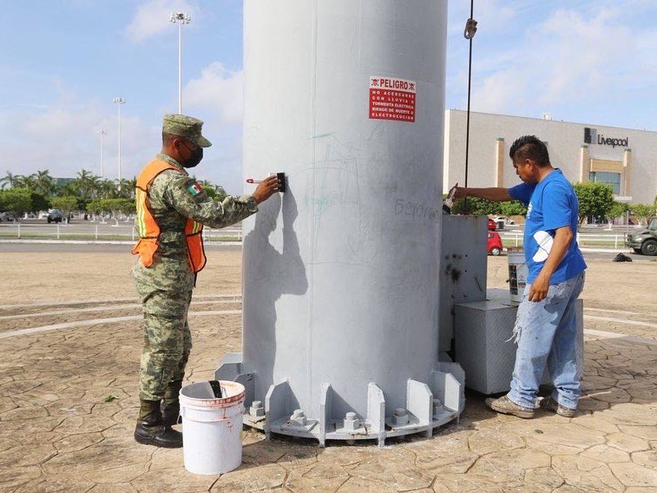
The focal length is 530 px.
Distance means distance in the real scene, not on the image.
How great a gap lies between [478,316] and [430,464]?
4.61ft

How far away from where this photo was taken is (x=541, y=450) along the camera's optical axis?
335cm

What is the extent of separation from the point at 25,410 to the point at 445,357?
3.25 metres

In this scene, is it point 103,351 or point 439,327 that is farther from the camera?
point 103,351

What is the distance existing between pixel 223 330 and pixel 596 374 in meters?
4.40

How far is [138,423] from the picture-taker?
11.3 ft

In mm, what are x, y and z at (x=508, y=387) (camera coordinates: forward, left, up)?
(4233, -1419, -1114)

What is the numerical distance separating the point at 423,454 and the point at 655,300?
917 cm

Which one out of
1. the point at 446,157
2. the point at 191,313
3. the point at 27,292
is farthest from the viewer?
the point at 446,157

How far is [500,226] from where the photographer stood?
50413 millimetres

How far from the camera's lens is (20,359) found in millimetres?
5410

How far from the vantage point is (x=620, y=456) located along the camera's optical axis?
10.8 feet

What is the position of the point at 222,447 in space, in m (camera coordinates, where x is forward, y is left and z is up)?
(2.96, 0.59, -1.12)

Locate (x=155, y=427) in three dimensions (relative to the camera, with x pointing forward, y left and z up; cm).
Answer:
(339, 110, -115)

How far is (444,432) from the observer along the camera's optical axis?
3594mm

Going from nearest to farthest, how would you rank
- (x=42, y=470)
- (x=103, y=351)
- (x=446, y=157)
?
(x=42, y=470) < (x=103, y=351) < (x=446, y=157)

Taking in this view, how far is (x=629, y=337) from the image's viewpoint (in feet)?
22.7

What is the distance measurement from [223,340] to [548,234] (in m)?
4.07

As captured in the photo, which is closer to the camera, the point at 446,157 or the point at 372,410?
the point at 372,410

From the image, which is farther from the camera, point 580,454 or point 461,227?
point 461,227

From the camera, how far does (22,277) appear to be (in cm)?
1232

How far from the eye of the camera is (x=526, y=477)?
297 centimetres

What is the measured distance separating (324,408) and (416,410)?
660 millimetres
